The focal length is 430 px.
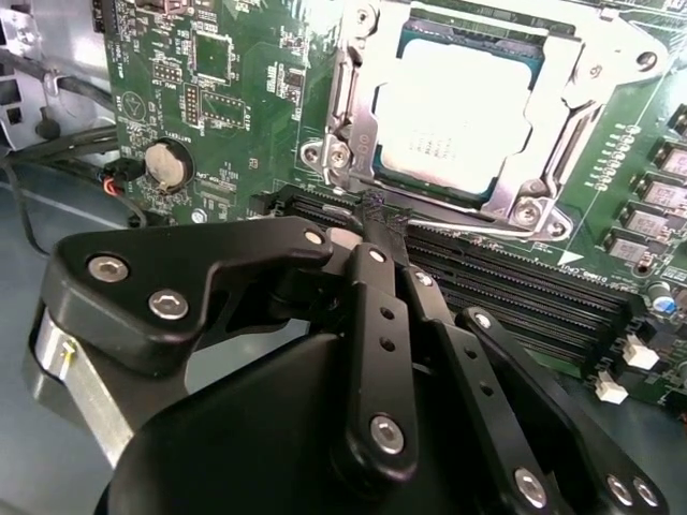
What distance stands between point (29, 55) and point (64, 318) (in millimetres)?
202

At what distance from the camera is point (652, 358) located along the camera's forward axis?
5.64 inches

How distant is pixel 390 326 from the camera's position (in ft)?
0.288

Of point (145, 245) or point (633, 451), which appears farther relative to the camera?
point (633, 451)

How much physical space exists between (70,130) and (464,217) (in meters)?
0.211

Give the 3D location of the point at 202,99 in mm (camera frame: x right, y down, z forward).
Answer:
(-56, -63, 171)

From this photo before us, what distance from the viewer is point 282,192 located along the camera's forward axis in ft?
0.563

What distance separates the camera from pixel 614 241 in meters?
0.140

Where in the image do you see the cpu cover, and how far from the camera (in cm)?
[360, 140], 15.0 cm

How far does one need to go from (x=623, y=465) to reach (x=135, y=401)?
9.0 cm

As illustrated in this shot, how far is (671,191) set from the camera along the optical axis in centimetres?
12.5

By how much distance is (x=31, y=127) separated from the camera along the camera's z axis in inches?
8.66

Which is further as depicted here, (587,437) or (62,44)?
(62,44)

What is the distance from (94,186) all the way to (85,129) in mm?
32

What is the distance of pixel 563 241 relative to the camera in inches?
5.94

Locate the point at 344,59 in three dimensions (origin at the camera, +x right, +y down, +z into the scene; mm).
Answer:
(1, -65, 140)

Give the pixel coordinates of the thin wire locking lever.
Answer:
(483, 226)

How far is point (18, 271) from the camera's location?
18.1 centimetres

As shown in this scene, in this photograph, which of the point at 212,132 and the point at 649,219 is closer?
the point at 649,219
